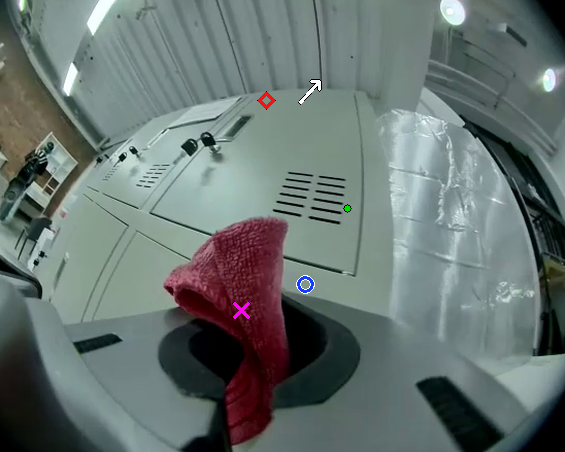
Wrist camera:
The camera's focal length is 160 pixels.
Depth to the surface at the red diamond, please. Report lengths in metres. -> 0.317
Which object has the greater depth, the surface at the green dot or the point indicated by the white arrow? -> point indicated by the white arrow
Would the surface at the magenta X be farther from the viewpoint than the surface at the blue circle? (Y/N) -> N
